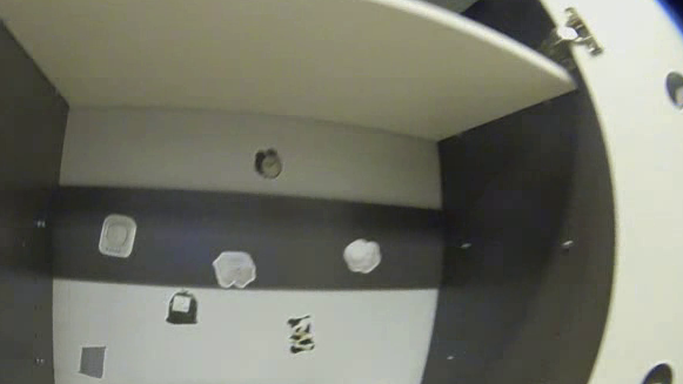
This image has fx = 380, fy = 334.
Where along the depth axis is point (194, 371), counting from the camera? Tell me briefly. 13.5 in from the camera.
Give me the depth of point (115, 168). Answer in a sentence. The camera is 13.3 in from point (115, 168).
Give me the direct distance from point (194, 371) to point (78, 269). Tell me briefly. Roughly 7.3 in.
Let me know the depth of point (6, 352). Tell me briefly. Approximately 6.8 in.
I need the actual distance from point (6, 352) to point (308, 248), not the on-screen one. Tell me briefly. Roughly 12.7 in.
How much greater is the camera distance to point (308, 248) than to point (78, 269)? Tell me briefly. 4.2 in farther.
